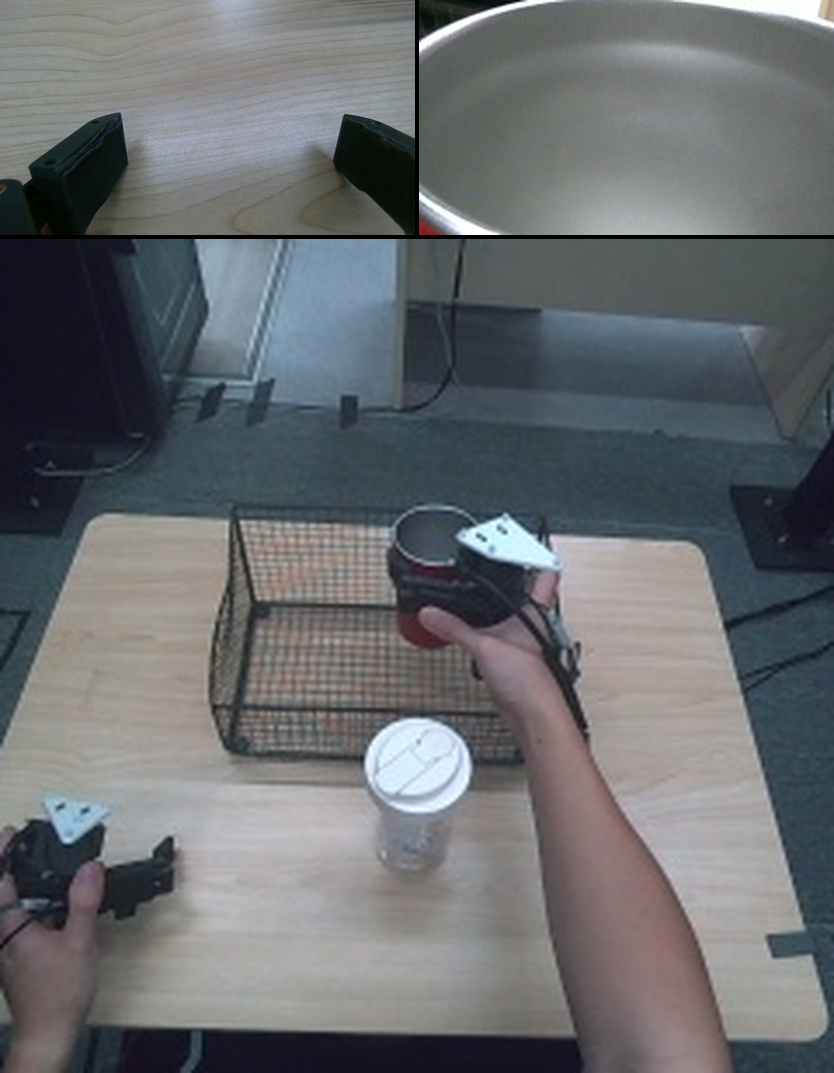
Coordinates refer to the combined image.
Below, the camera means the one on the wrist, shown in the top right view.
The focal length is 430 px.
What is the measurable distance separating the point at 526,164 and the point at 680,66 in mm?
58

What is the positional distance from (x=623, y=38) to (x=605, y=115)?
2.7 centimetres

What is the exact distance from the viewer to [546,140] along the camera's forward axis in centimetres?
13.5

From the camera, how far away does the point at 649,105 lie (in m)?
0.15

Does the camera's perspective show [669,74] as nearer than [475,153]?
No

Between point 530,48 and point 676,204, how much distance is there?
68 mm

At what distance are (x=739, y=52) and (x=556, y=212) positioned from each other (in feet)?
0.24

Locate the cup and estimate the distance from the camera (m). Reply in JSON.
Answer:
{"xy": [673, 162], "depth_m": 0.145}

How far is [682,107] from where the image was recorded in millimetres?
144

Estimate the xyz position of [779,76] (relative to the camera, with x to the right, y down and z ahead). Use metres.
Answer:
(0.042, -0.012, 0.122)

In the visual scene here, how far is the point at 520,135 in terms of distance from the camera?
12.7 centimetres

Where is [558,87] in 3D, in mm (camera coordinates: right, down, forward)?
(-22, -10, 137)

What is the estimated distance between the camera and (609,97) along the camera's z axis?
145mm

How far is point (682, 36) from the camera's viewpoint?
5.46 inches

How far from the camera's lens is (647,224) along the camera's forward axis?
5.61 inches

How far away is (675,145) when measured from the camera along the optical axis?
0.14 metres

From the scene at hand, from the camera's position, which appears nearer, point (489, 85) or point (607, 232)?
point (489, 85)
